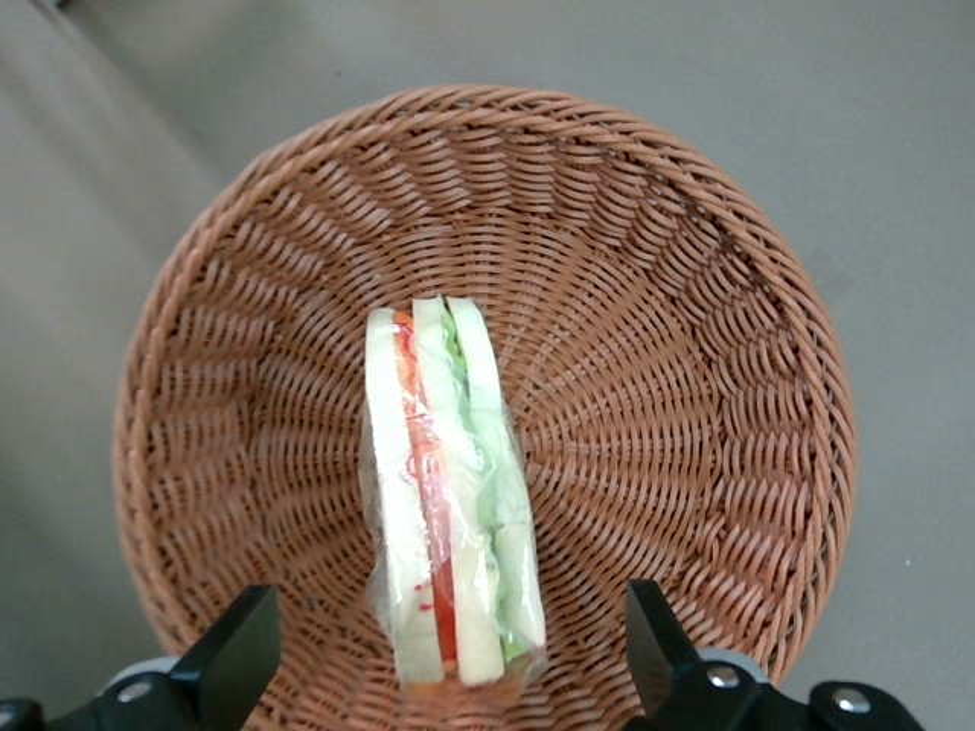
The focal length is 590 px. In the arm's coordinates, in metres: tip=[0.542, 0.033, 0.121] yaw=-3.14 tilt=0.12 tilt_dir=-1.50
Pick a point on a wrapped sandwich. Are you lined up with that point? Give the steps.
Wrapped sandwich: pixel (447, 509)
Spot straight below the gripper: (452, 545)
Gap right in the image ≈ -0.002 m
Gap up in the image ≈ 0.008 m
Image right, in the arm's axes = (cos(yaw), sin(yaw)) = (cos(-3.14), sin(-3.14)) = (-1.000, -0.002)
Image up, in the arm's axes = (-sin(yaw), cos(yaw)) = (0.002, -1.000)
Move = gap right · image right + gap up · image up = -0.002 · (-1.000, -0.002) + 0.008 · (0.002, -1.000) = (0.002, -0.008) m
New position = tip + move = (0.542, 0.033) + (0.002, -0.008) = (0.544, 0.025) m
Length of the move = √(0.002² + (-0.008)²) = 0.008 m
Lined up (within 0.02 m)? 0.008 < 0.02, so yes
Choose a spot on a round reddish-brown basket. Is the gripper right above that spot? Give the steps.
Round reddish-brown basket: pixel (684, 366)
Spot straight below the gripper: (452, 545)
Gap right in the image ≈ 0.101 m
Gap up in the image ≈ 0.050 m
Image right, in the arm's axes = (cos(yaw), sin(yaw)) = (cos(-3.14), sin(-3.14)) = (-1.000, -0.002)
Image up, in the arm's axes = (-sin(yaw), cos(yaw)) = (0.002, -1.000)
Move = gap right · image right + gap up · image up = 0.101 · (-1.000, -0.002) + 0.050 · (0.002, -1.000) = (-0.101, -0.050) m
New position = tip + move = (0.542, 0.033) + (-0.101, -0.050) = (0.441, -0.017) m
Length of the move = √((-0.101)² + (-0.050)²) = 0.113 m
Lined up (within 0.02 m)? 0.113 ≥ 0.02, so no
